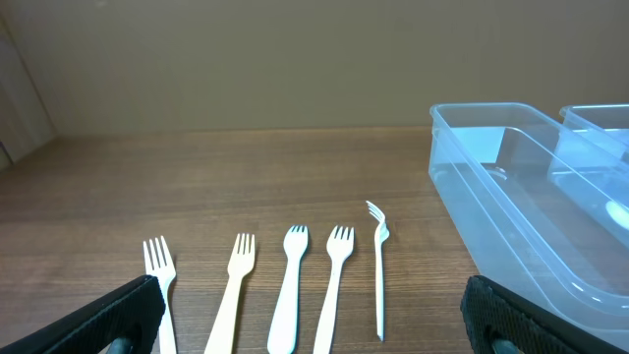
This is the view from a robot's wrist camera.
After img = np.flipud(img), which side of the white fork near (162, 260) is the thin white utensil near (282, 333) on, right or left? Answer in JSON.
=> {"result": "right"}
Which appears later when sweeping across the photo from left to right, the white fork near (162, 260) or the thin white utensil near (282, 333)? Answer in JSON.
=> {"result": "the thin white utensil"}
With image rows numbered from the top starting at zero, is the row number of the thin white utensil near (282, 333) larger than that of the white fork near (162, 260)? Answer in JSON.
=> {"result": "yes"}
